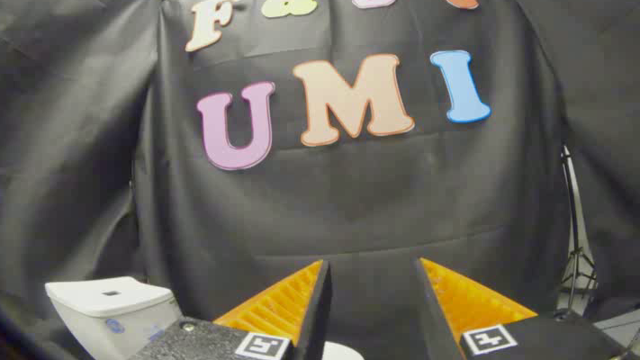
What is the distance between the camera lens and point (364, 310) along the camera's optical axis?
74.4cm

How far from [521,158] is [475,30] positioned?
0.609m

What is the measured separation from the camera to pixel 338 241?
0.788 m

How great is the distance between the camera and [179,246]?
2.769 feet

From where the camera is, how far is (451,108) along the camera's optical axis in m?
0.814

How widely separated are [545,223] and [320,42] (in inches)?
42.16

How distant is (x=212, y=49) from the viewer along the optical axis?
3.139 feet

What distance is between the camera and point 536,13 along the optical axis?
746mm

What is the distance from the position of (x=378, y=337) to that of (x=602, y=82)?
1.181 meters

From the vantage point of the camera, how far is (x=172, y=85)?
94.1 cm

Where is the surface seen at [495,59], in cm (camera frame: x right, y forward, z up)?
(63.0, 82.3, 48.6)

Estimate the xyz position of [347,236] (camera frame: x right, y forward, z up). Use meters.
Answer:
(0.069, 0.788, -0.179)

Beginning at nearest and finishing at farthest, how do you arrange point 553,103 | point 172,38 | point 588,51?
point 588,51
point 553,103
point 172,38

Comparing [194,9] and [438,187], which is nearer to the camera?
[438,187]

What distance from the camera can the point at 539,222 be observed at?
2.489ft

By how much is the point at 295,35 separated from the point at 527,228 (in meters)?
1.100

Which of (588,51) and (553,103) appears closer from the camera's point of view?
(588,51)
